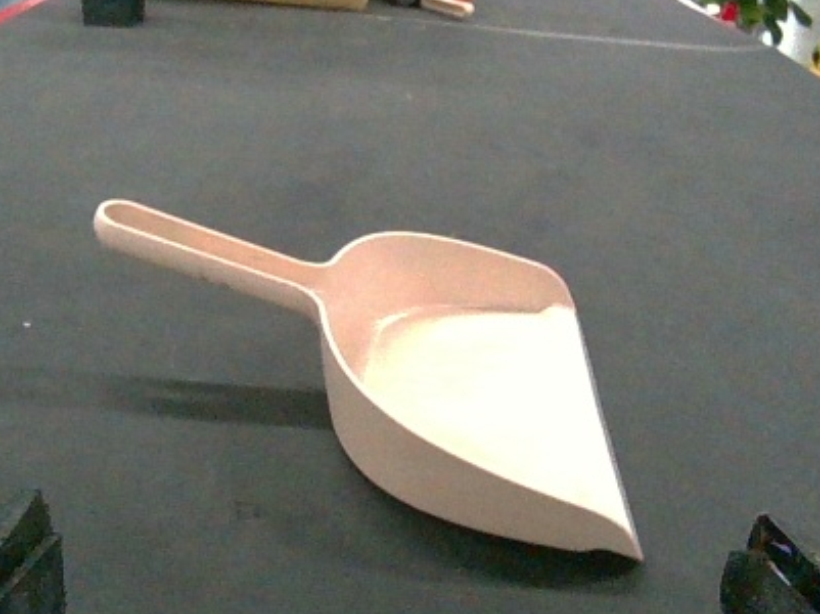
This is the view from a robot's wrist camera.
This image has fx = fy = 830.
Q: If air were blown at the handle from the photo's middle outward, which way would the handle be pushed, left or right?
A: Left
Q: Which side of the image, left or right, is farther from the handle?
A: Right
